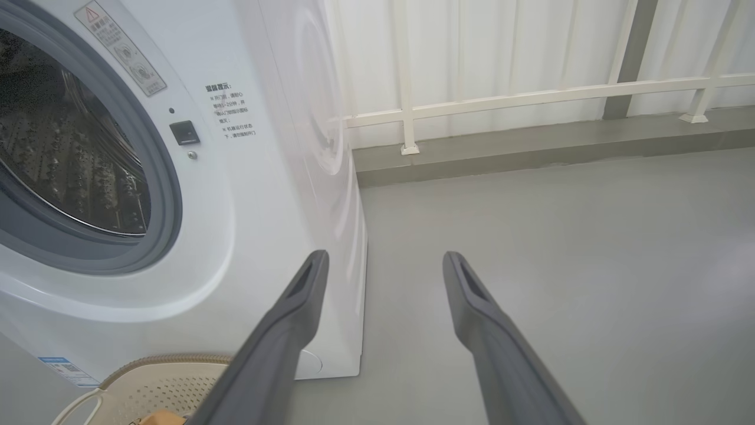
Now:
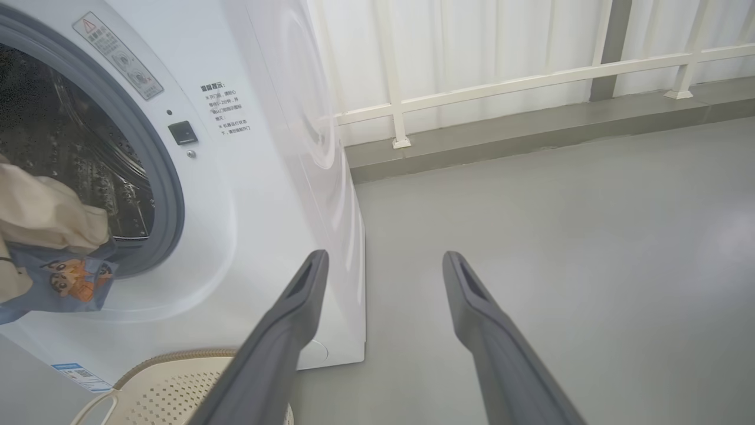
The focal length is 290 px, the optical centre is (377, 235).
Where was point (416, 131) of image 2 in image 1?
[426, 139]
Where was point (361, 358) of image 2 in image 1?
[355, 371]
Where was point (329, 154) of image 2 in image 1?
[336, 159]
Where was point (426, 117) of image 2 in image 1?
[436, 125]
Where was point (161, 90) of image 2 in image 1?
[165, 86]
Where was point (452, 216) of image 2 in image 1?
[457, 228]
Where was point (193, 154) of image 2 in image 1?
[194, 156]
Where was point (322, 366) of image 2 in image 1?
[315, 378]
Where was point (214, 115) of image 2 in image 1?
[219, 117]
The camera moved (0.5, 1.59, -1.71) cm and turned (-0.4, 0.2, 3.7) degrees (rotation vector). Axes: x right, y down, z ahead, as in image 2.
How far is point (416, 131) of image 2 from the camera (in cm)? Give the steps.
Same point in image 1: (426, 139)
Lens distortion: small
Corrected for the turn = (426, 139) rotated by (0.4, -0.2, -3.7) degrees = (419, 134)
Disparity in x = 419 - 416 = 3 px, too small to triangulate
Depth by eye ≈ 132.9 cm
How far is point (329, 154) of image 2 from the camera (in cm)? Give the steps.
Same point in image 1: (336, 159)
Lens distortion: small
Corrected for the turn = (336, 159) rotated by (0.4, -0.2, -3.7) degrees = (330, 160)
Disparity in y = 160 - 154 = 6 px, too small to triangulate
Depth by eye ≈ 53.5 cm
